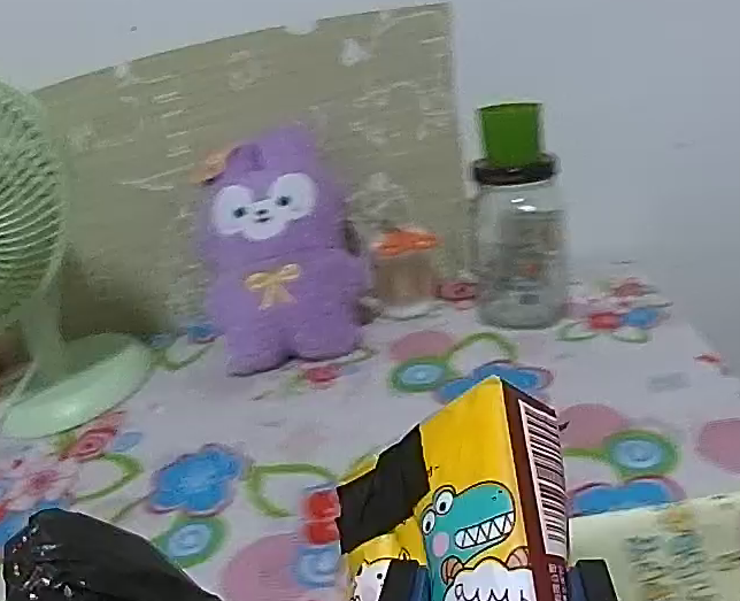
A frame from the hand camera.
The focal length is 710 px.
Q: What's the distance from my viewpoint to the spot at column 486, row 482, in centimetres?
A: 11.6 centimetres
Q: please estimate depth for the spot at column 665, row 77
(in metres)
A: 0.646 metres
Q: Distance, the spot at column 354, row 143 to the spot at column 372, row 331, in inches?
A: 7.3 inches
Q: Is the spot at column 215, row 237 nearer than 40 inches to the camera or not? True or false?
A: True
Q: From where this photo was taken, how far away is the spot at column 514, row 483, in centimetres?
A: 11.3 centimetres
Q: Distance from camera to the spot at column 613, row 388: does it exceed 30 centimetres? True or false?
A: True
